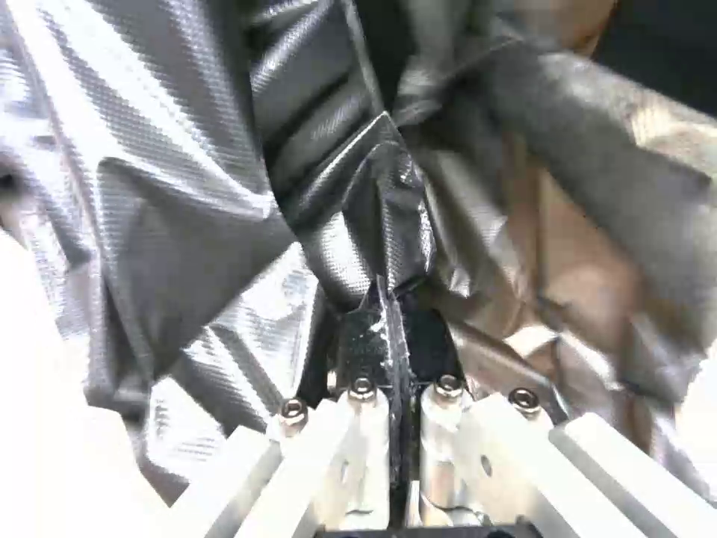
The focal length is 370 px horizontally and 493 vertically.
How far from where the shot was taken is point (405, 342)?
114 mm
